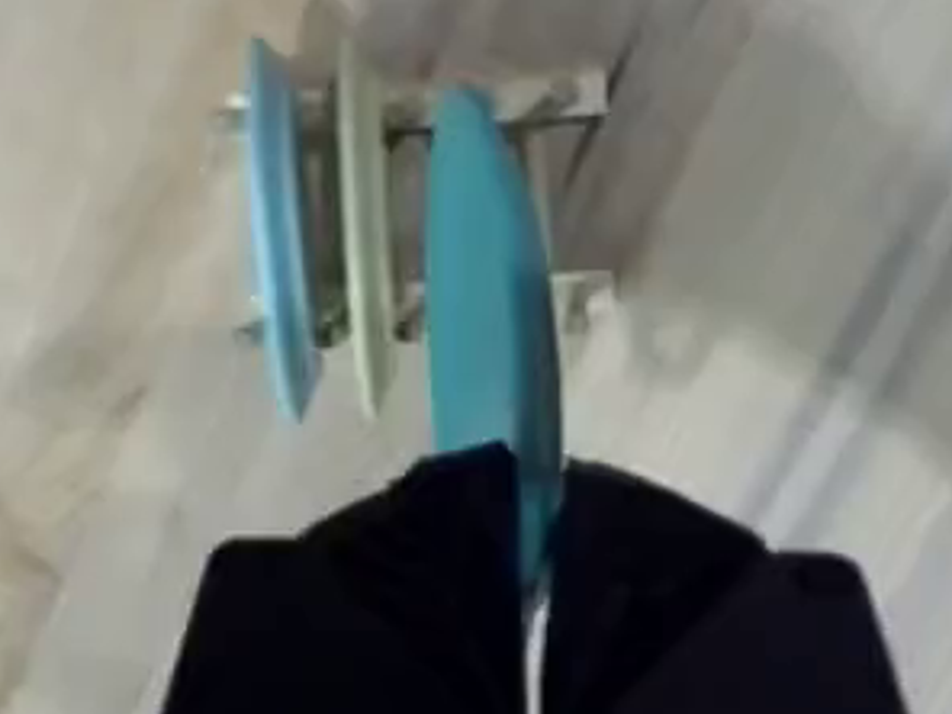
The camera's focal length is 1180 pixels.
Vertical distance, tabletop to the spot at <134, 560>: 0 cm
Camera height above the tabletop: 41 cm
